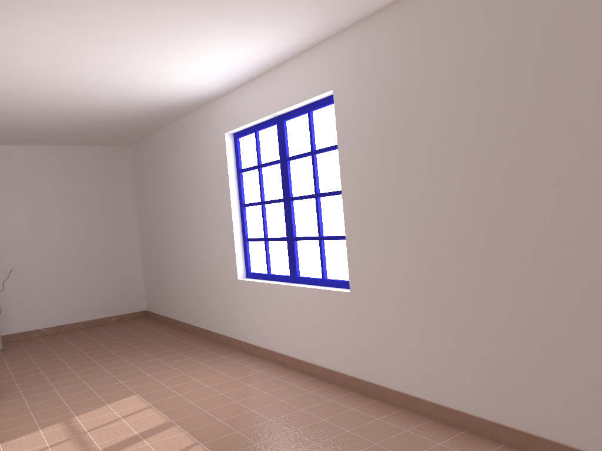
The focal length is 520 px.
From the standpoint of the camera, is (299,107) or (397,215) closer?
(397,215)

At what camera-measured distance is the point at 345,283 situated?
3.88 m

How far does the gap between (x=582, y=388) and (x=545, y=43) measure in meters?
1.58

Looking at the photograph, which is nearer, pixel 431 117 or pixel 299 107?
pixel 431 117

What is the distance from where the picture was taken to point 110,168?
7.37m

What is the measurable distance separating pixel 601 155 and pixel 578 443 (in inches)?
51.7

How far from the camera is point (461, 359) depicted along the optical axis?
2.92 metres

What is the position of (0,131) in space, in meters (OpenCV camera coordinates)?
(-3.34, -1.04, 5.80)

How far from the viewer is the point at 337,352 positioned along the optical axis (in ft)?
12.7

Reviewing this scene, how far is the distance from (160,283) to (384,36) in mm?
4893

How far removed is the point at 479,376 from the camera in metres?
2.83

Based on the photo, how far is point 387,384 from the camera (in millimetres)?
3442

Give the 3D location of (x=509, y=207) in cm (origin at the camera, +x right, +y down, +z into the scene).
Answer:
(104, -9, 259)

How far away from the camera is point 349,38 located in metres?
3.47

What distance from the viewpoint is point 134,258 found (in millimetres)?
7513

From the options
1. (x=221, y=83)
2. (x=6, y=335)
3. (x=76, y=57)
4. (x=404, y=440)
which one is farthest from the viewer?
(x=6, y=335)

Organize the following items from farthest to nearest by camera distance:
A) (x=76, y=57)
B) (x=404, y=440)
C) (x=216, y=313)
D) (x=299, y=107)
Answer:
(x=216, y=313) > (x=299, y=107) > (x=76, y=57) > (x=404, y=440)

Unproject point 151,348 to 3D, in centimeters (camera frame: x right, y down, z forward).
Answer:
(-160, 132, 557)

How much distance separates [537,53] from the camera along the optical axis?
2411 mm

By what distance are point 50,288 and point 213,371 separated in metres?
3.51

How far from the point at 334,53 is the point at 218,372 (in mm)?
2771

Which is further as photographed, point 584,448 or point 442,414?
point 442,414

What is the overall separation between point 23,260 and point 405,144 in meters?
5.61
